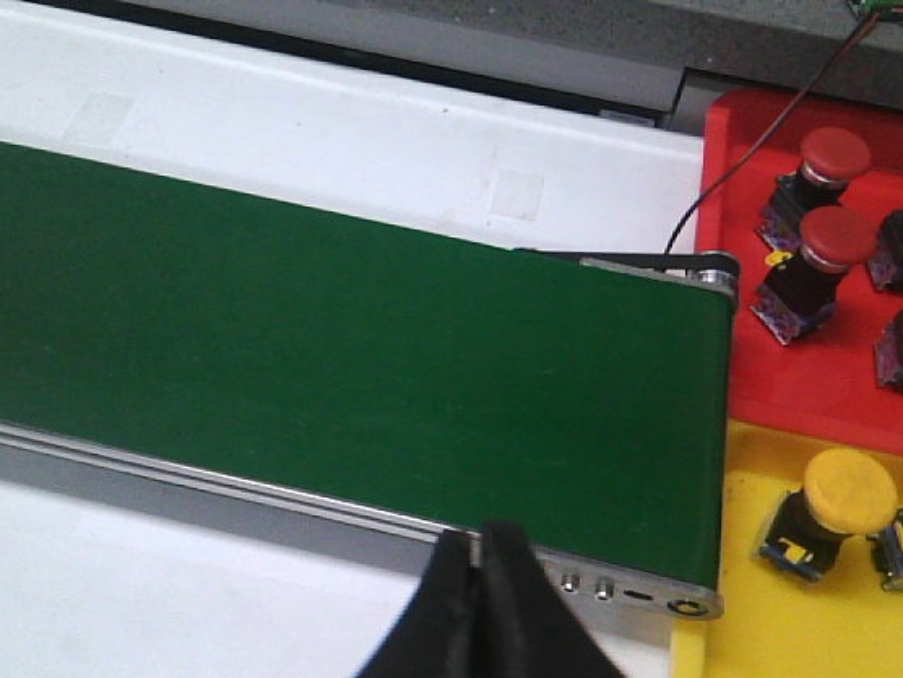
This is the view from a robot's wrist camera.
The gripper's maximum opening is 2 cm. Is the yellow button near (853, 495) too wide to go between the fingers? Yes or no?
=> yes
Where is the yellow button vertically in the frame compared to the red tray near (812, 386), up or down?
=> down
